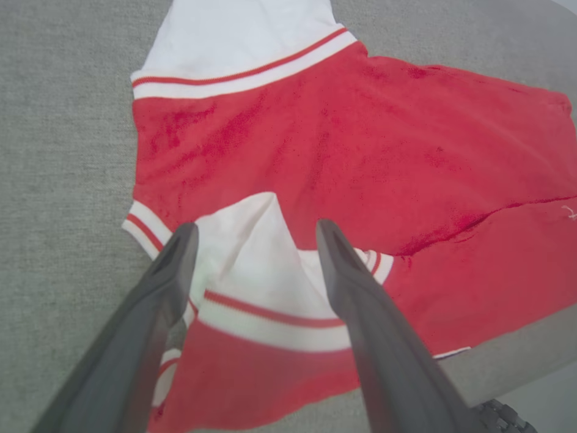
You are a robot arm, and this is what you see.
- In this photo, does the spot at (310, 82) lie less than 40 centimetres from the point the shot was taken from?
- yep
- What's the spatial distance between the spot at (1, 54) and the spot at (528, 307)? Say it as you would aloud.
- forty centimetres
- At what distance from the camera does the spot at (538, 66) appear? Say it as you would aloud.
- thirty-four centimetres
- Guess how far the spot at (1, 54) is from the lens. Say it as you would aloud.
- fifteen centimetres
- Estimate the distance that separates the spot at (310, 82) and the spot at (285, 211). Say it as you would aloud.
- ten centimetres
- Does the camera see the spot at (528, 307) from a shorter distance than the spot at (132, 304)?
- nope
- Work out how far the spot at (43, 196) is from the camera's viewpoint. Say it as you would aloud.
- fifteen centimetres
